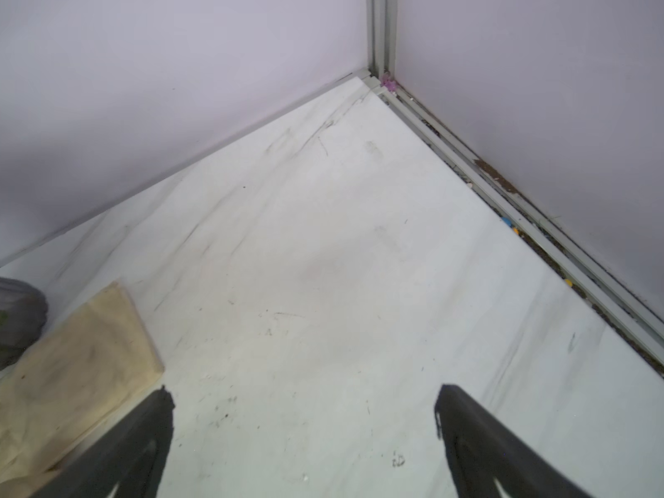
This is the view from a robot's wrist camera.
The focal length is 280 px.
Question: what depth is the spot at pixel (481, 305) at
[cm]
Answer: approx. 27cm

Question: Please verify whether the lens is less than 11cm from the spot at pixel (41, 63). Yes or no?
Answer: no

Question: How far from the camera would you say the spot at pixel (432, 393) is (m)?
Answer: approx. 0.25m

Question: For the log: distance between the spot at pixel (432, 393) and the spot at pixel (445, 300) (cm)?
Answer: approx. 8cm

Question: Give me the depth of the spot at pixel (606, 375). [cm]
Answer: approx. 24cm

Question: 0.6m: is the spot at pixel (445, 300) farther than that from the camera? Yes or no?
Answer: no

